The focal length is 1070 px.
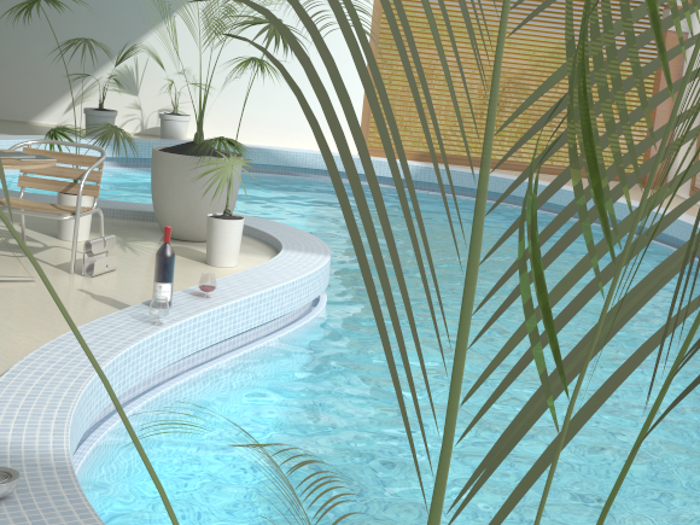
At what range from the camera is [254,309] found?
628 cm

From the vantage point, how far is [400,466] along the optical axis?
4.82 metres

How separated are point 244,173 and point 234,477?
9.57 m

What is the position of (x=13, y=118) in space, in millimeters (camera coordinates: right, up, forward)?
(-4473, 1929, 14600)

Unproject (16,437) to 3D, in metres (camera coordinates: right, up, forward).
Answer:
(-1.16, -0.61, 3.91)

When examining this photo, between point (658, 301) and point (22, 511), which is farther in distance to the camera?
point (658, 301)

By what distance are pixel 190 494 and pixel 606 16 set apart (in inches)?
162

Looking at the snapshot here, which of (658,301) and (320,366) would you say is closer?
(320,366)

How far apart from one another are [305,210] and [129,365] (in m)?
6.47

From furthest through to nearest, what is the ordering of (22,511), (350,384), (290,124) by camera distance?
(290,124) > (350,384) > (22,511)

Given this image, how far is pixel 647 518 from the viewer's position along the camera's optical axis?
450 cm

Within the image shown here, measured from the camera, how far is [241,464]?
471cm

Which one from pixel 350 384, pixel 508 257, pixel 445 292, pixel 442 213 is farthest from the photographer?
pixel 442 213

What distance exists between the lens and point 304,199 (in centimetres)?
1219

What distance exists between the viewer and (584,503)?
181 inches

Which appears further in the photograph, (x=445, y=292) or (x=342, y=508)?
(x=445, y=292)

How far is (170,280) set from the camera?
5.73 meters

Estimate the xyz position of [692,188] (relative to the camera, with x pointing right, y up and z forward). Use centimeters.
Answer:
(462, 99, 1414)

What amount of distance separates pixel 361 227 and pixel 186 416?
5744 millimetres

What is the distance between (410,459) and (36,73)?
36.3 feet

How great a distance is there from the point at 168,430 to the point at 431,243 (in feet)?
18.4

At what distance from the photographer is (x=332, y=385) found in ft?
19.2

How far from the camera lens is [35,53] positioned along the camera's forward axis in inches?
568
